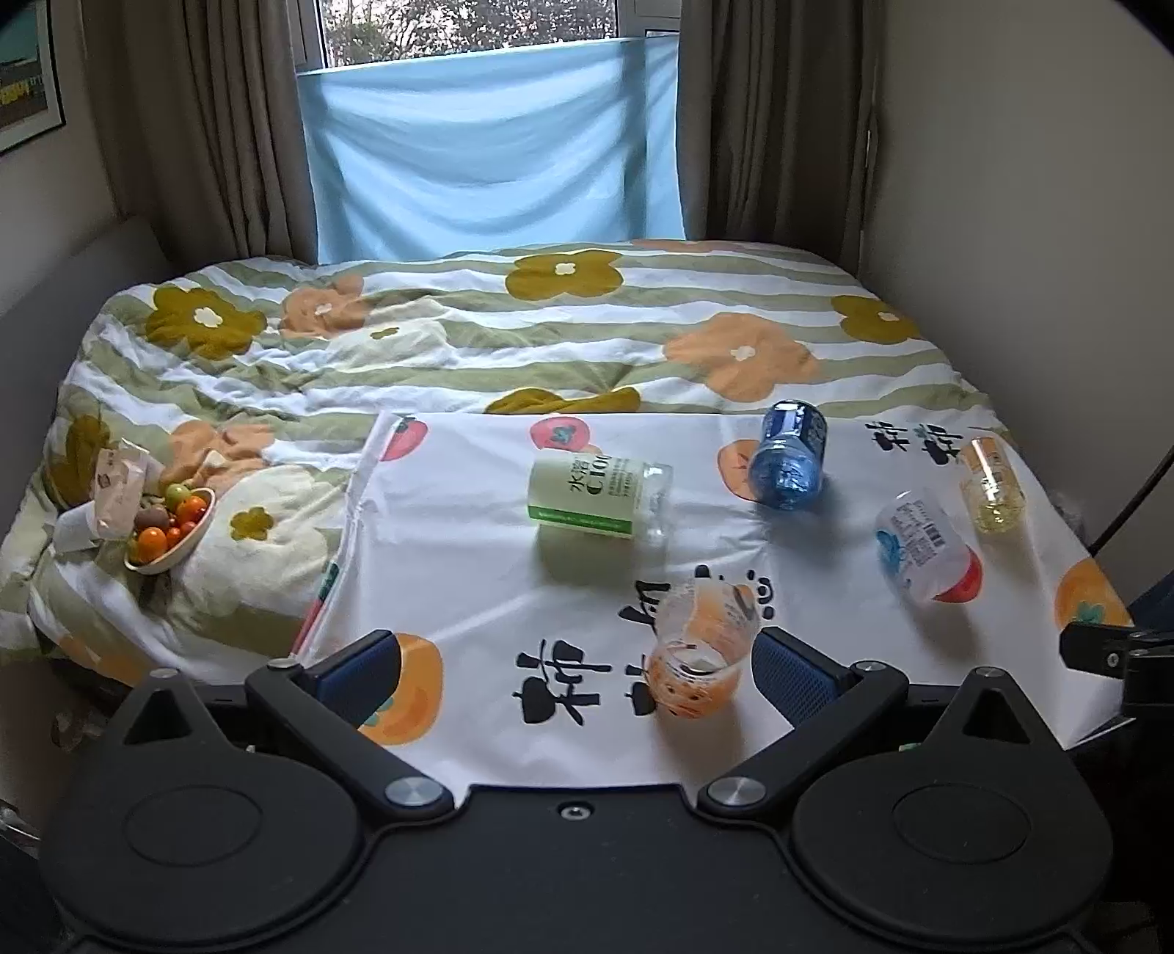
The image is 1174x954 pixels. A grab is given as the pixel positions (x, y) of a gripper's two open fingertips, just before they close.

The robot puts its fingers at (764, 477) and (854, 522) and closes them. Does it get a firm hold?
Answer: No

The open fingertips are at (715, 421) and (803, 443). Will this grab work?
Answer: No

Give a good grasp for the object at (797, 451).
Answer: [[747, 443], [831, 468]]

